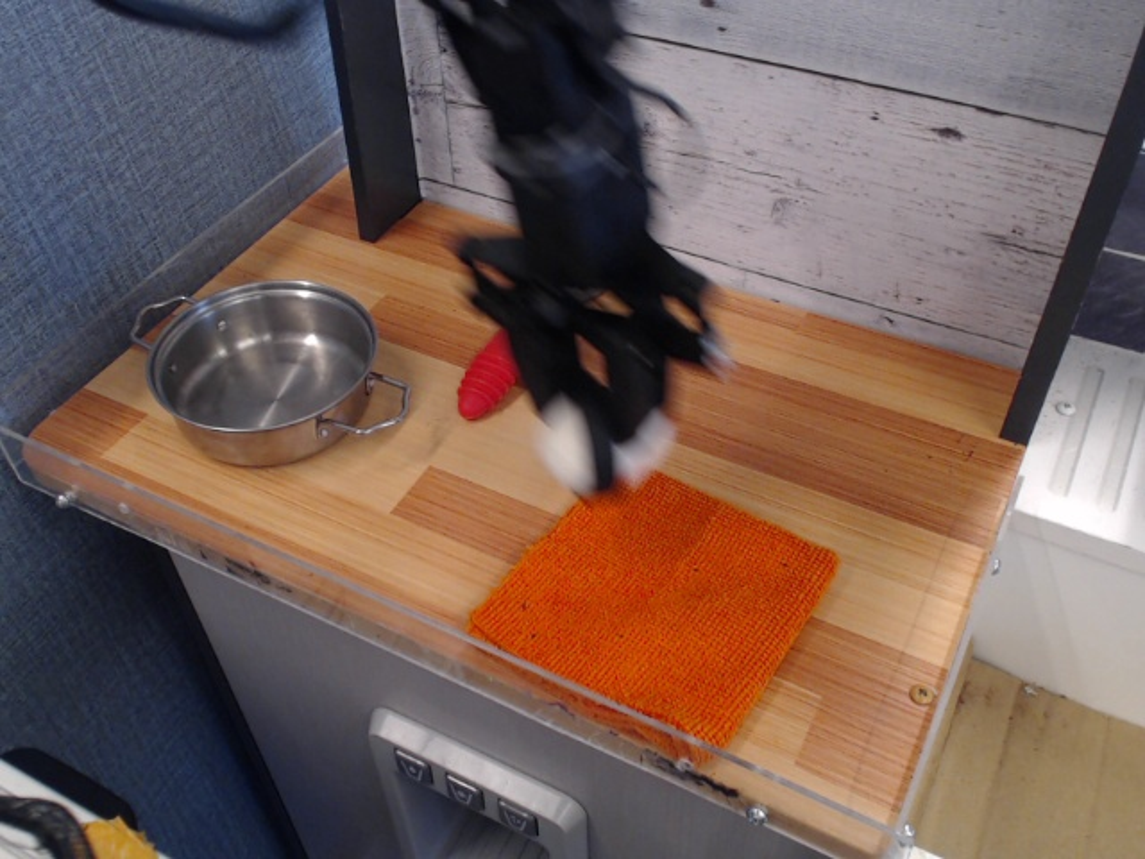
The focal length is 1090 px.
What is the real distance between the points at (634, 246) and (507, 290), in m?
0.050
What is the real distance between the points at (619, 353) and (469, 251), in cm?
7.0
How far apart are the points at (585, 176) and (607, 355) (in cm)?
6.1
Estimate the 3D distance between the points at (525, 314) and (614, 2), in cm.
10.8
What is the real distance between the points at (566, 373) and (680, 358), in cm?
6.3
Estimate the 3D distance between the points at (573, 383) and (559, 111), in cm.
12.2
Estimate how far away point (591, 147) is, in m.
0.330
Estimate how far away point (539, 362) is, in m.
0.395
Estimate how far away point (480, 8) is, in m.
0.334
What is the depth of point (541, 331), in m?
0.391
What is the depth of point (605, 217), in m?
0.354
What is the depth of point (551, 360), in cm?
40.1
